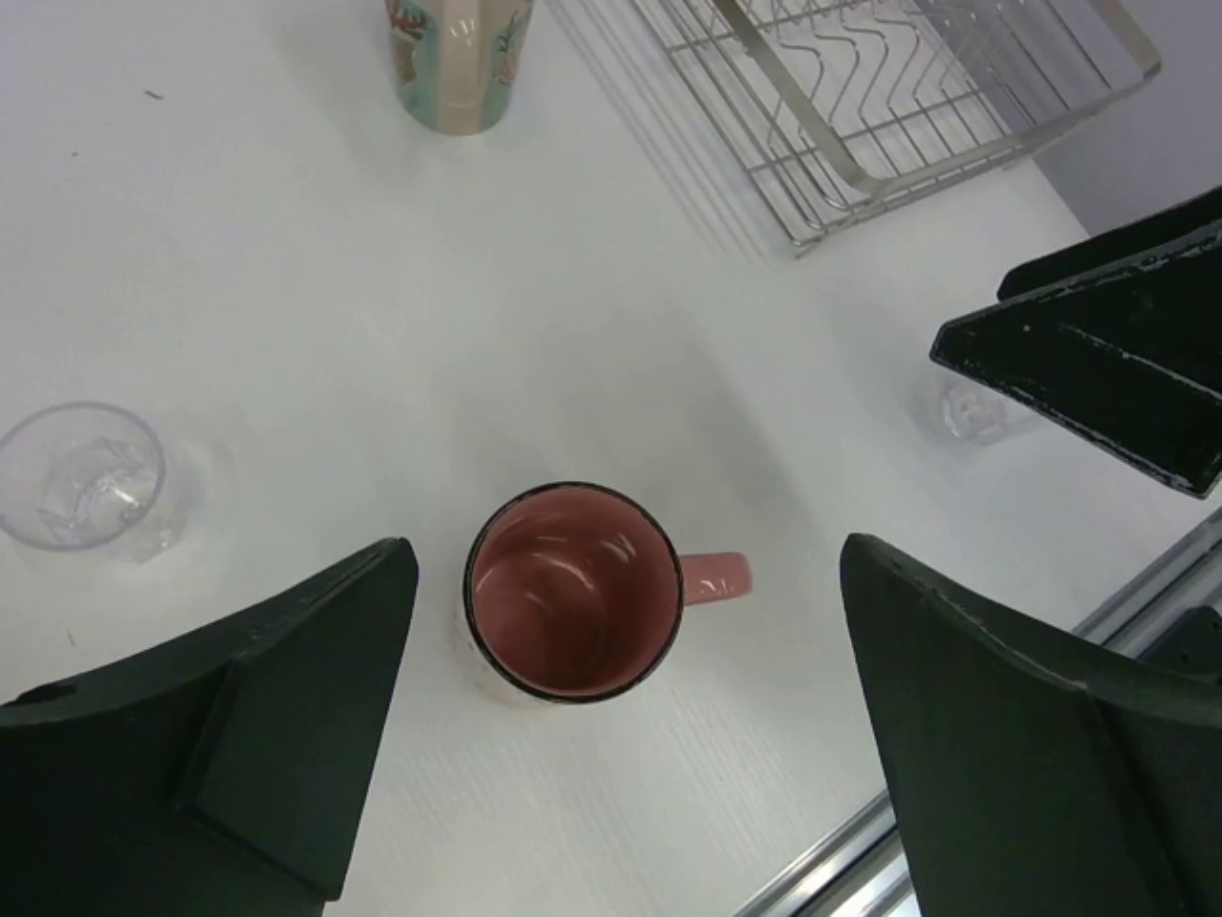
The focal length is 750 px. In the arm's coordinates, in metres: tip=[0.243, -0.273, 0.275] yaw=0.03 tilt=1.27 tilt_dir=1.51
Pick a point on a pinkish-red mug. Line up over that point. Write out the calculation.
Pinkish-red mug: pixel (579, 587)
Spot straight below the gripper: (497, 682)
Gap right in the picture ≈ 0.041 m
Gap up in the picture ≈ 0.051 m
Picture right, in the arm's axes = (cos(yaw), sin(yaw)) = (cos(0.03), sin(0.03)) = (1.000, 0.030)
Picture up, in the arm's axes = (-sin(yaw), cos(yaw)) = (-0.030, 1.000)
Move = gap right · picture right + gap up · picture up = 0.041 · (1.000, 0.030) + 0.051 · (-0.030, 1.000) = (0.039, 0.052) m
Target = tip + move = (0.243, -0.273) + (0.039, 0.052) = (0.282, -0.221) m
Length of the move = √(0.039² + 0.052²) = 0.065 m
Lined up to begin with (within 0.02 m)? 0.065 ≥ 0.02, so no
